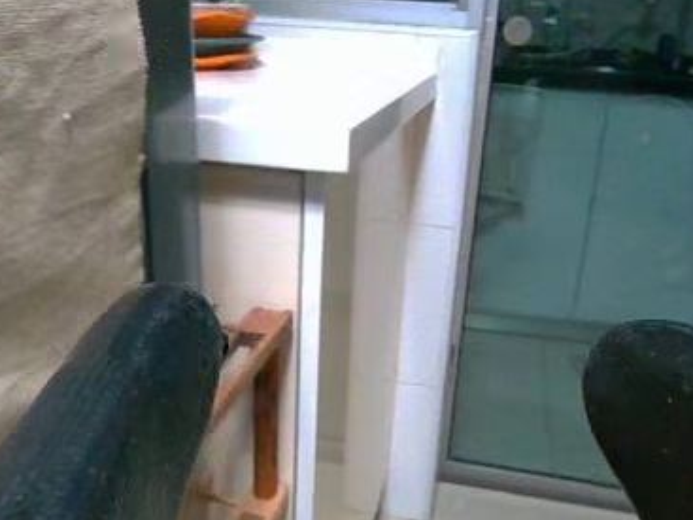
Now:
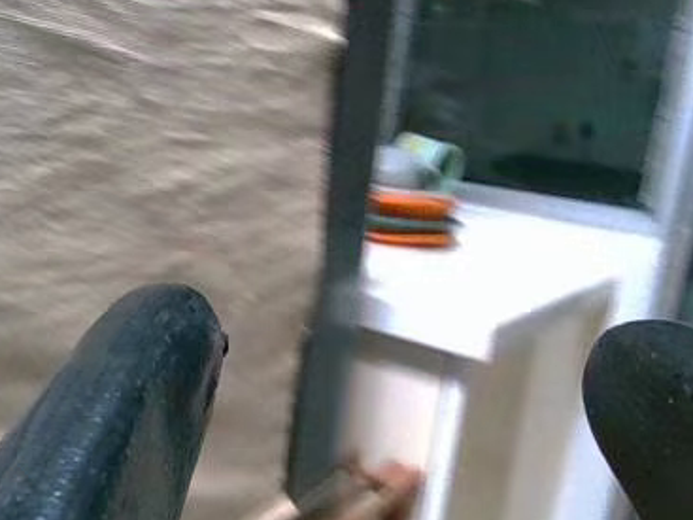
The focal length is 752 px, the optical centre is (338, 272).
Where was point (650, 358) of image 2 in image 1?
on the gripper
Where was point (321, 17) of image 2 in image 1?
out of view
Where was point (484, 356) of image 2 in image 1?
[344, 168]
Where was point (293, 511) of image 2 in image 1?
hidden
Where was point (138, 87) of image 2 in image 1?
out of view
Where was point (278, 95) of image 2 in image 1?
out of view
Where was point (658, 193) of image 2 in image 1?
out of view
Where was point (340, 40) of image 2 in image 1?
out of view
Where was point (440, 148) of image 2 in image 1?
out of view
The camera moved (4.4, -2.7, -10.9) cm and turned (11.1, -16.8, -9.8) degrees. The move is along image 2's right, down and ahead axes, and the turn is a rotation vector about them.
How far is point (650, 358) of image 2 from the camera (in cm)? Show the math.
In image 1: it moves with the camera, so can't triangulate
Depth by eye ≈ 8.5 cm
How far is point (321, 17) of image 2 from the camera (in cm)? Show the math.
In image 1: out of view, so can't triangulate
Depth by eye ≈ 46.8 cm
